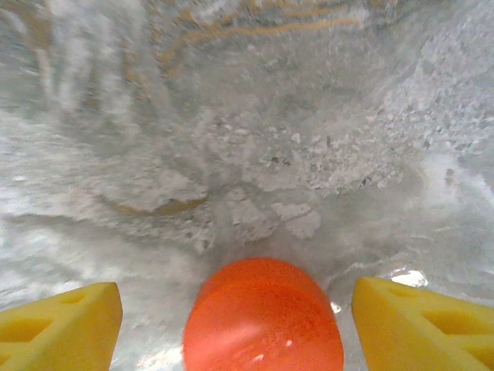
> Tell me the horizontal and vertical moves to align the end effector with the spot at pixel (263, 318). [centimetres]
0.8 to the right, 0.9 down
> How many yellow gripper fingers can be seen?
Two
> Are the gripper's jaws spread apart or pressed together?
Spread apart
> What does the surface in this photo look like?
It is a mottled grey, stone-like surface with pale patches and some brownish streaks.
